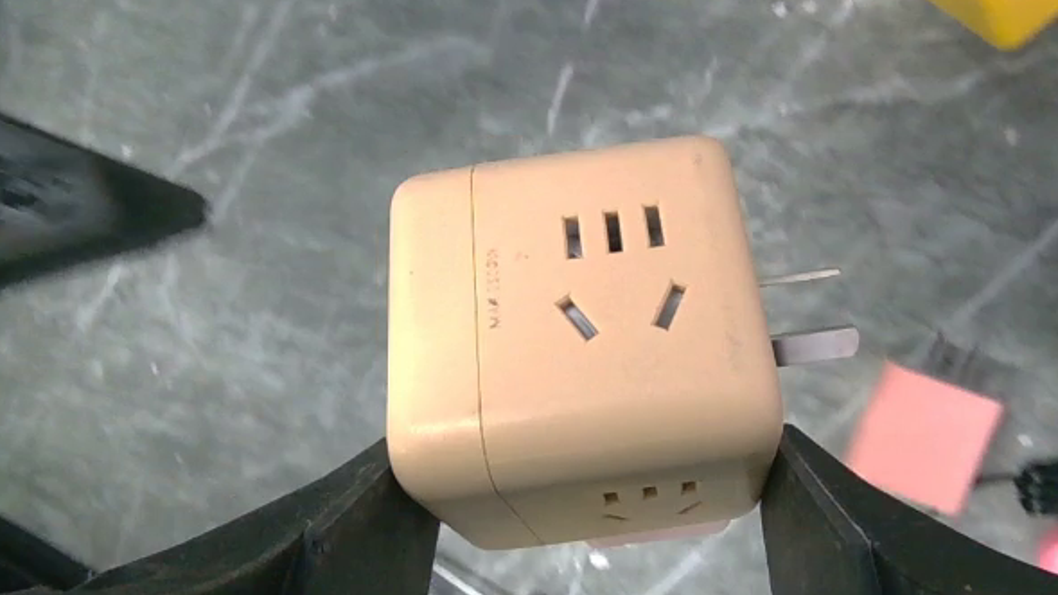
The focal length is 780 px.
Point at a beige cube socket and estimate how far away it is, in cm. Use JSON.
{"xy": [582, 394], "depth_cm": 10.9}
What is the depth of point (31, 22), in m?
0.36
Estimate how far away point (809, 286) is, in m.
0.29
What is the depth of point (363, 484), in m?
0.11
